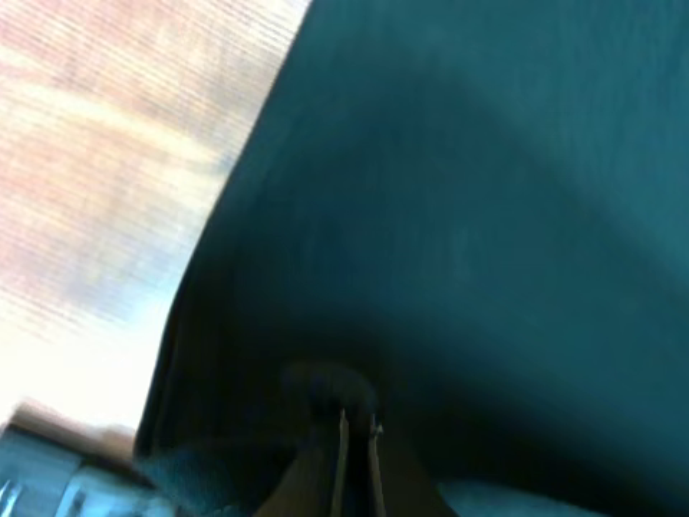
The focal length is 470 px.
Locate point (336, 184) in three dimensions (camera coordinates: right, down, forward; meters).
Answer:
(-0.004, -0.040, 0.251)

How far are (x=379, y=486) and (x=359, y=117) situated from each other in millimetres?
212

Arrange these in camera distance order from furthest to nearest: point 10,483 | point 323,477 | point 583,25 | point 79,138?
point 10,483 → point 79,138 → point 583,25 → point 323,477

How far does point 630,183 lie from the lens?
25.0 centimetres

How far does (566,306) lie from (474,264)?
5.9 centimetres

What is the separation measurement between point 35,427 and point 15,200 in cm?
14.5

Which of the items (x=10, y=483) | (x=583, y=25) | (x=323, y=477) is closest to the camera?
(x=323, y=477)

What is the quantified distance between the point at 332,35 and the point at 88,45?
12.5 cm

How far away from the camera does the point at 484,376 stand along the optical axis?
0.260 meters

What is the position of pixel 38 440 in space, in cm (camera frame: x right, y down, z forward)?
(-19.1, 11.3, 29.6)

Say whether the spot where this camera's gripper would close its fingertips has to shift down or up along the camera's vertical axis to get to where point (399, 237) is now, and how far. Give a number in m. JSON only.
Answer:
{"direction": "up", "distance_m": 0.045}

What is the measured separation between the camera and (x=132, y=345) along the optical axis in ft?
0.940

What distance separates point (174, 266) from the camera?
27.4 centimetres

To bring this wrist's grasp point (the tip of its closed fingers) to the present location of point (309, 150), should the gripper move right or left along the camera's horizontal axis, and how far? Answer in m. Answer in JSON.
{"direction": "left", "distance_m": 0.021}

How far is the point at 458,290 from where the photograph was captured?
25.6 cm

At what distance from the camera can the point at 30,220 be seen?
267mm

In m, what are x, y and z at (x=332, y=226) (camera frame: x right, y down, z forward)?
(-0.006, -0.017, 0.253)

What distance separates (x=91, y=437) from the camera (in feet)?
0.995

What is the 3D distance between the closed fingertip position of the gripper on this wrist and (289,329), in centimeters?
16.8

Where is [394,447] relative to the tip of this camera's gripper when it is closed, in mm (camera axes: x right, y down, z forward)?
(5, -5, -23)

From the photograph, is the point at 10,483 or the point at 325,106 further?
the point at 10,483

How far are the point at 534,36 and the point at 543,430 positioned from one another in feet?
0.713

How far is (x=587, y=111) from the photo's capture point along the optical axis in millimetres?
244

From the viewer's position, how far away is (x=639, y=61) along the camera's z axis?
0.238 meters

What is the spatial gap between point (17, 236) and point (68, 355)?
0.076 meters

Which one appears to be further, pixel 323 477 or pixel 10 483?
pixel 10 483
